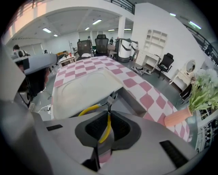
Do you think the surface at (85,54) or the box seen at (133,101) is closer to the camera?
The box seen at (133,101)

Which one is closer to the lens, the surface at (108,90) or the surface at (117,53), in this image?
The surface at (108,90)

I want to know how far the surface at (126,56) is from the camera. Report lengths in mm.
2166 mm

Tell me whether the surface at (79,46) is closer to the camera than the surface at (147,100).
No

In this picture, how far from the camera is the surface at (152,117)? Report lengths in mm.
166 mm

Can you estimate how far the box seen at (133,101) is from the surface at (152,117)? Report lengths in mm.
133 mm

